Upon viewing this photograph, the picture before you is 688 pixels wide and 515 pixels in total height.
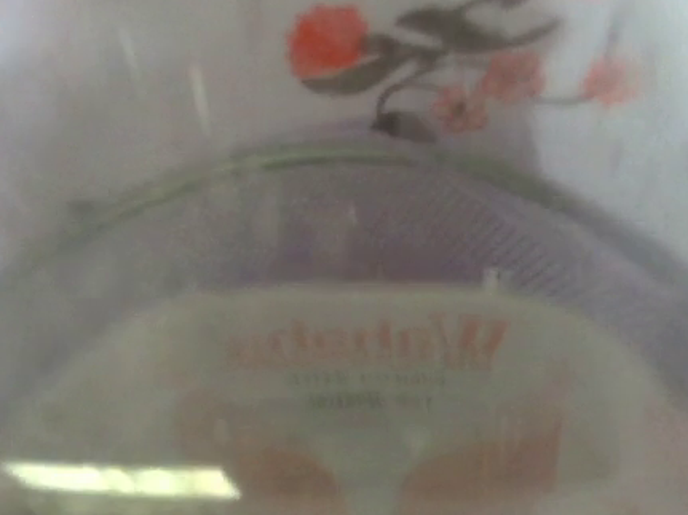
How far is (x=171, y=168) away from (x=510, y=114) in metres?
0.147

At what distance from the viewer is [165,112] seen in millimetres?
254

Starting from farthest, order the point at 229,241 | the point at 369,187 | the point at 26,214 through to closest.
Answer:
1. the point at 26,214
2. the point at 229,241
3. the point at 369,187

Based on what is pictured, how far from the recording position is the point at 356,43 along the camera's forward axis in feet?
0.704

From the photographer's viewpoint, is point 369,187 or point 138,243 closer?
point 369,187

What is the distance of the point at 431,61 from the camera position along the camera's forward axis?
0.699 feet

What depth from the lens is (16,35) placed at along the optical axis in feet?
0.794

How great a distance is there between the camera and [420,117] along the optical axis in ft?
0.755

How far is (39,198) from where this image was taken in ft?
1.026

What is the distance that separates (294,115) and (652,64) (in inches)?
4.93

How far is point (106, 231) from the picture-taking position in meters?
0.209

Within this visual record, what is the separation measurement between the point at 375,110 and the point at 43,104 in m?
0.144

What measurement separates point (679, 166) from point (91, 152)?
0.792 ft

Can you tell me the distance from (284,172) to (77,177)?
0.479 feet

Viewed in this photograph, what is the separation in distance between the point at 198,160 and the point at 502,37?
136mm

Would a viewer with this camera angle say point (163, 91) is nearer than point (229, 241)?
No

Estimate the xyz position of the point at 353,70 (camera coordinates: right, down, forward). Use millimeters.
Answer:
(3, -66, 222)

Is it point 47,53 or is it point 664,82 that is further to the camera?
point 47,53

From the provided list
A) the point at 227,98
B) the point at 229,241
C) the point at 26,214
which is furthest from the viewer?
the point at 26,214

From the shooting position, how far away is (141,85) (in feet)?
0.811

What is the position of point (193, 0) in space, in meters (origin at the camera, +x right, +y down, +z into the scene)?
(-0.052, -0.089, 0.215)

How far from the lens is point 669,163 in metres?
0.222

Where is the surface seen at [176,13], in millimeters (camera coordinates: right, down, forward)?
(-59, -86, 221)
